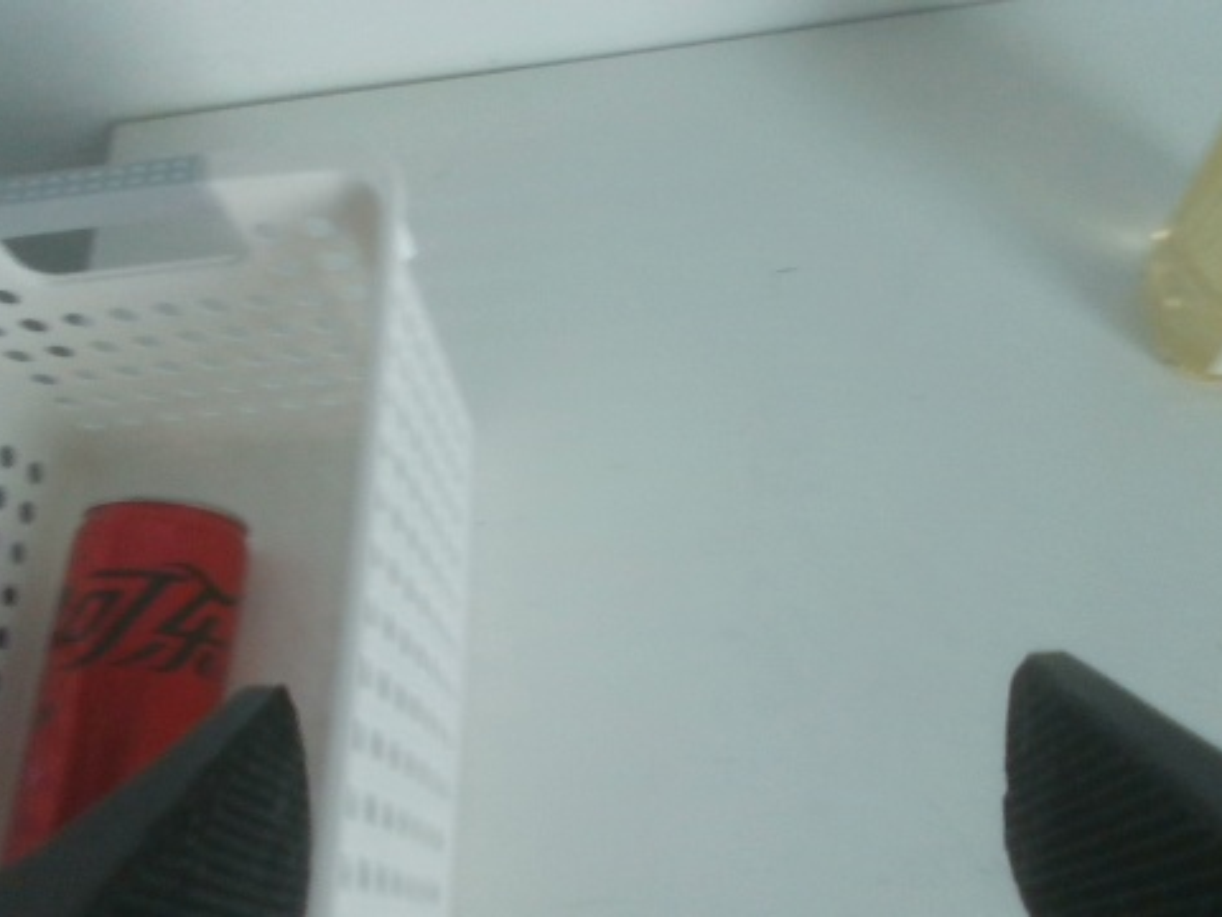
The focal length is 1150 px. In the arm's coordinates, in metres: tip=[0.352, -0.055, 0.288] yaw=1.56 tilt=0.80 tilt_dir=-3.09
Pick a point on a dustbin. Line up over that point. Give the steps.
Dustbin: at (403, 510)
Going straight down, the gripper lands at: (721, 911)
Gap right in the image ≈ -0.079 m
Gap up in the image ≈ 0.098 m
Image right, in the arm's axes = (cos(yaw), sin(yaw)) = (cos(1.56), sin(1.56)) = (0.011, 1.000)
Image up, in the arm's axes = (-sin(yaw), cos(yaw)) = (-1.000, 0.011)
Move = gap right × image right + gap up × image up = -0.079 × (0.011, 1.000) + 0.098 × (-1.000, 0.011) = (-0.099, -0.078) m
New position = tip + move = (0.352, -0.055) + (-0.099, -0.078) = (0.253, -0.133) m
Distance to move = √((-0.099)² + (-0.078)²) = 0.126 m
Lined up already (within 0.02 m)? 0.126 ≥ 0.02, so no
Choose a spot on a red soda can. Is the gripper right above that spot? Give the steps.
Red soda can: at (123, 666)
Going straight down, the gripper lands at: (721, 911)
Gap right in the image ≈ -0.176 m
Gap up in the image ≈ 0.072 m
Image right, in the arm's axes = (cos(yaw), sin(yaw)) = (cos(1.56), sin(1.56)) = (0.011, 1.000)
Image up, in the arm's axes = (-sin(yaw), cos(yaw)) = (-1.000, 0.011)
Move = gap right × image right + gap up × image up = -0.176 × (0.011, 1.000) + 0.072 × (-1.000, 0.011) = (-0.074, -0.175) m
New position = tip + move = (0.352, -0.055) + (-0.074, -0.175) = (0.278, -0.230) m
Distance to move = √((-0.074)² + (-0.175)²) = 0.190 m
Lined up (within 0.02 m)? 0.190 ≥ 0.02, so no
